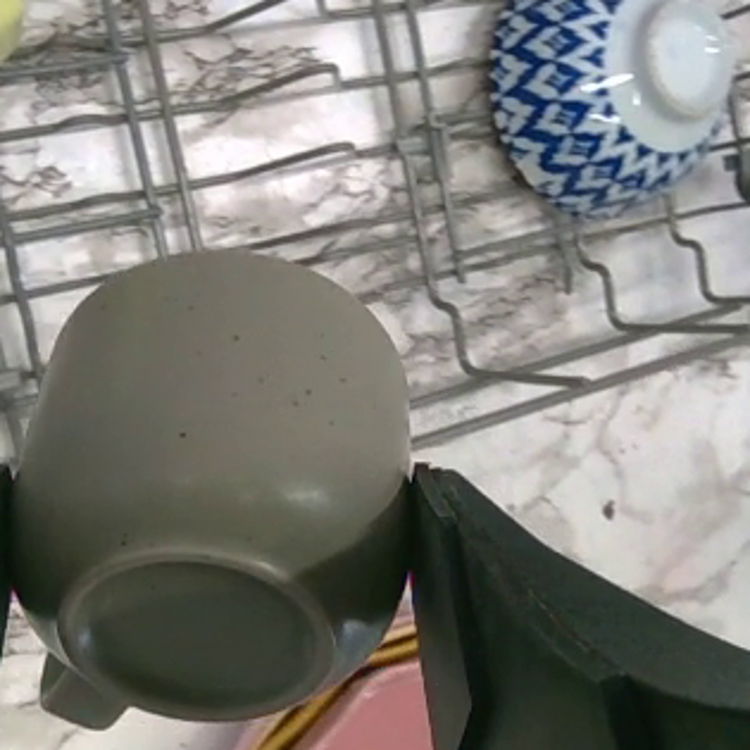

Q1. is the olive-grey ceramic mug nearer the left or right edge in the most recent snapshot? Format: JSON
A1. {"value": "left"}

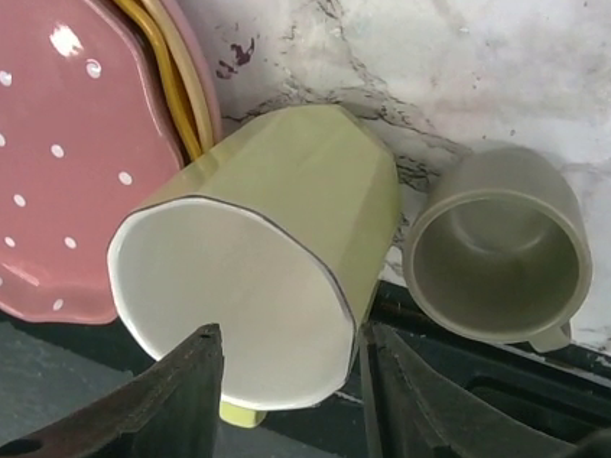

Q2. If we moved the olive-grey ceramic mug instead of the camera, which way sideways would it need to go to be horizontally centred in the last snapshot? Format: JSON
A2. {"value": "left"}

